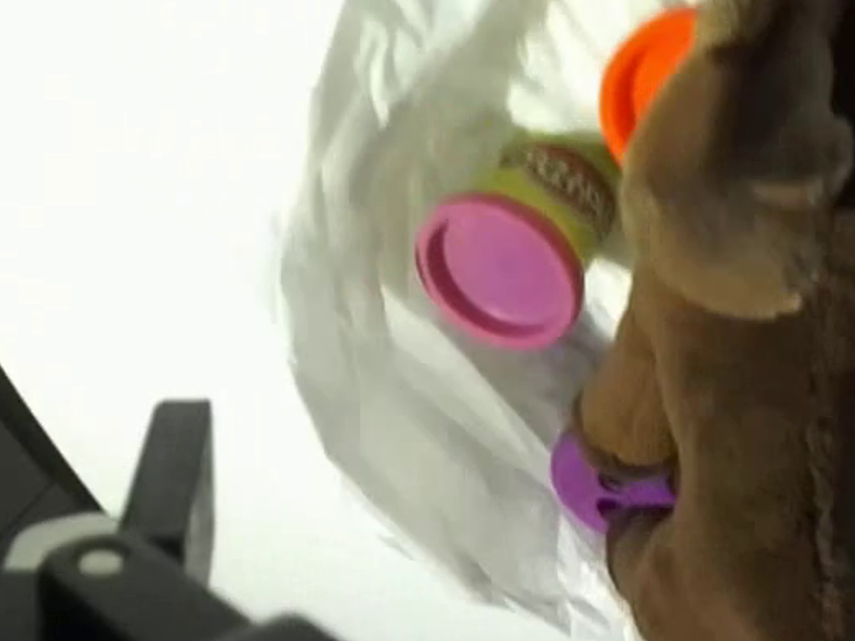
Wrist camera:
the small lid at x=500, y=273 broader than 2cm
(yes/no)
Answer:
yes
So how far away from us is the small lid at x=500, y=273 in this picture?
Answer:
347mm from the camera.
